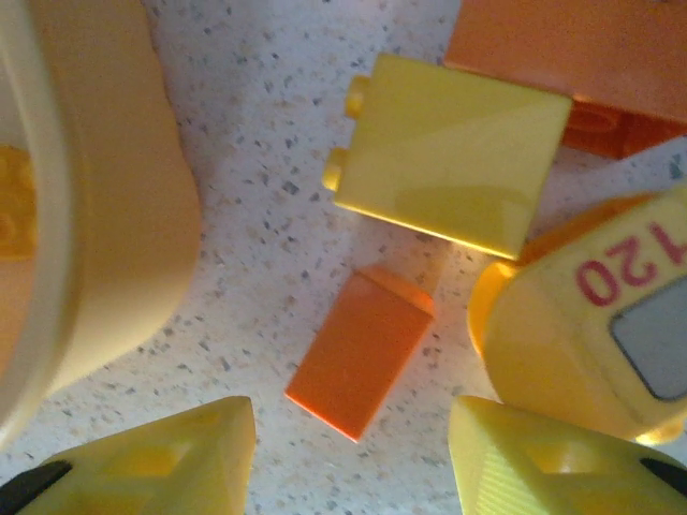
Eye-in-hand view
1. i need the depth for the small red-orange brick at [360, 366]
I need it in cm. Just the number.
8.7
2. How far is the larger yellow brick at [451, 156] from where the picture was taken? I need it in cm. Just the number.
8.1
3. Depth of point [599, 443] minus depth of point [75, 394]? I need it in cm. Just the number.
-7.0
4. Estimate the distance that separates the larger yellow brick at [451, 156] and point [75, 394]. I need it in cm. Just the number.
13.9
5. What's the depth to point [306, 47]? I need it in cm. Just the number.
11.7
